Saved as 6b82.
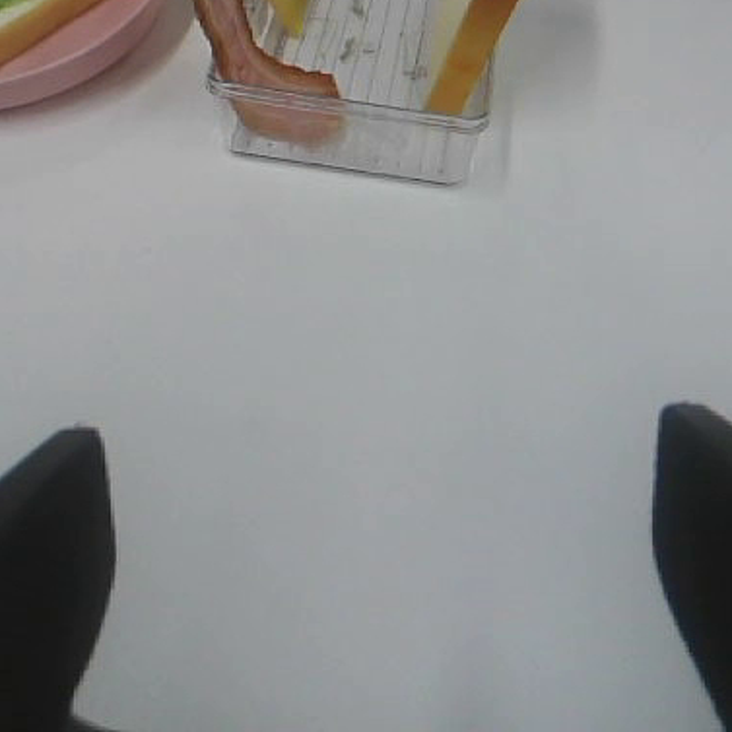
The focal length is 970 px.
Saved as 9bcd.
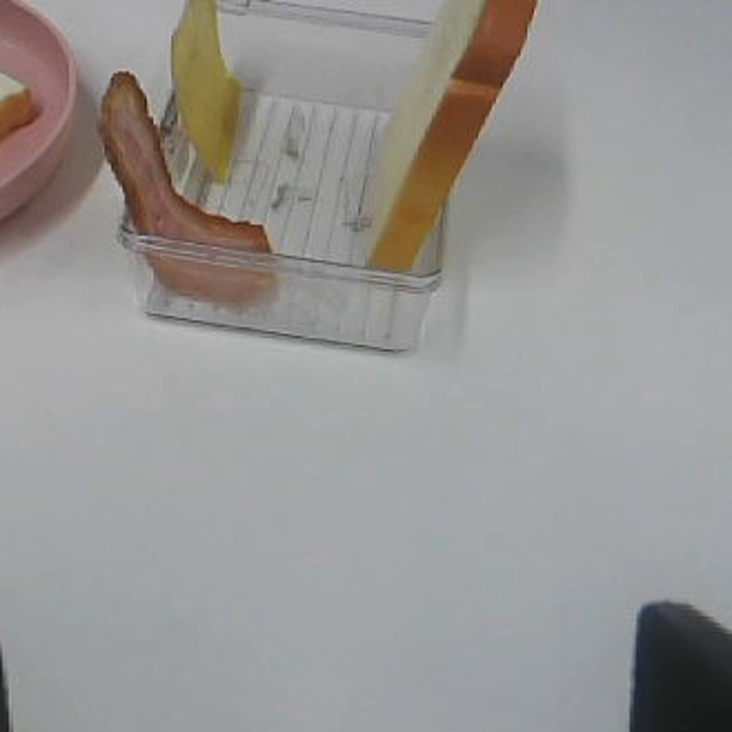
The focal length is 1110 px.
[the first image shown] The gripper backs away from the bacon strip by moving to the right.
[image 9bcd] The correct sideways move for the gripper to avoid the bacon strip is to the right.
